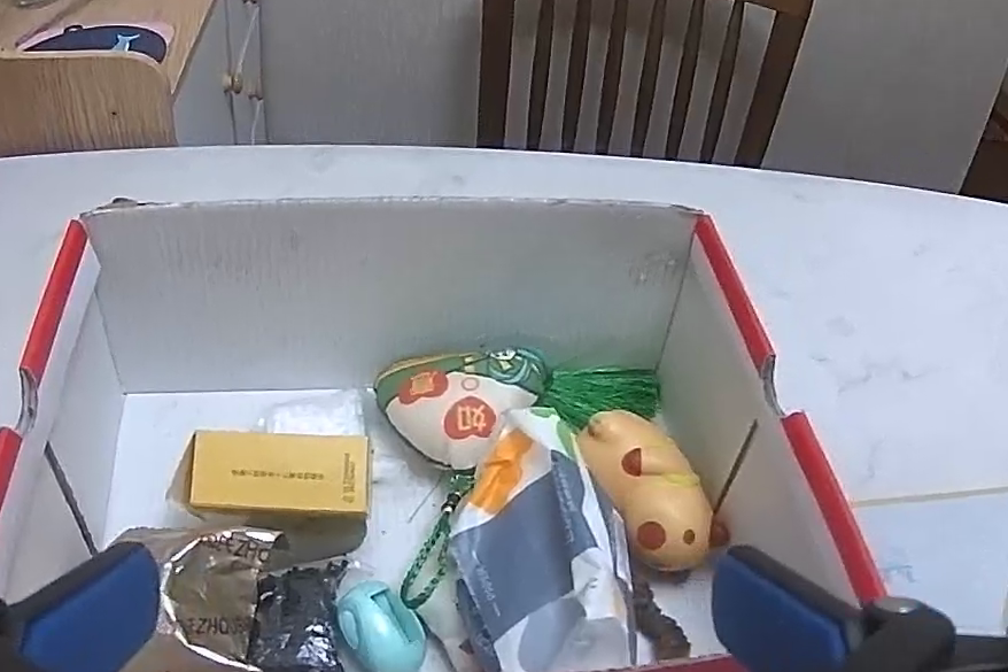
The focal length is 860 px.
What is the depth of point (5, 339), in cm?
43.7
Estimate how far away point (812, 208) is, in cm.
58.5
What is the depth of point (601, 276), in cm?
39.0
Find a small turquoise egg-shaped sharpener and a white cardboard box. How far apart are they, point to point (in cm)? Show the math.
Small turquoise egg-shaped sharpener: pixel (379, 630), depth ≈ 30.1 cm
White cardboard box: pixel (181, 318), depth ≈ 38.6 cm
Difference across the image ≈ 15.2 cm
Depth difference = 38.6 − 30.1 = 8.5 cm
Distance = √(difference across the image² + depth difference²) = √(15.2² + 8.5²) = 17.4 cm
